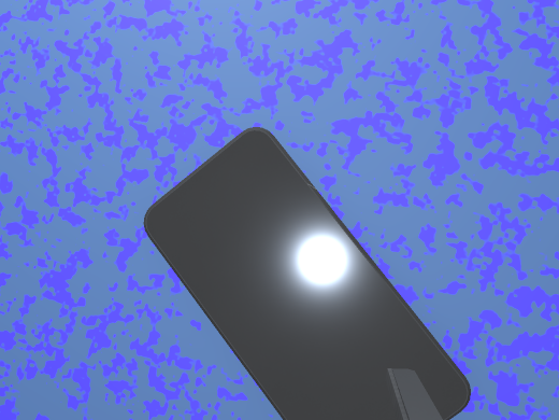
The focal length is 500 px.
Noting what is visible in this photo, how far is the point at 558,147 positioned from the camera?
21.4cm

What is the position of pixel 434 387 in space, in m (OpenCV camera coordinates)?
(0.064, 0.073, 0.203)

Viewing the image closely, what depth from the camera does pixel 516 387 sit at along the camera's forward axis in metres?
0.21

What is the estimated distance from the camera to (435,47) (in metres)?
0.22

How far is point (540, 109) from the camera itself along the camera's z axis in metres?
0.22

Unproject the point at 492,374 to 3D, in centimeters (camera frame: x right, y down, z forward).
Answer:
(9.0, 6.9, 21.0)

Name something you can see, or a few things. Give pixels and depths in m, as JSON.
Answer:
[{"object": "phone", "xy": [300, 304], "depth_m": 0.211}]

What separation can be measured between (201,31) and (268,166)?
73 mm

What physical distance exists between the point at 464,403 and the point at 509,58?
0.15 metres

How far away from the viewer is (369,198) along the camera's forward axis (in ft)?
0.72

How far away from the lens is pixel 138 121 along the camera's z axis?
0.23 meters

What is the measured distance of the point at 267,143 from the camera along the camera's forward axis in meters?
0.22

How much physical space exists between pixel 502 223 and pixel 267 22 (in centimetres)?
13.7

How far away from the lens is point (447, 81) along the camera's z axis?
221 mm
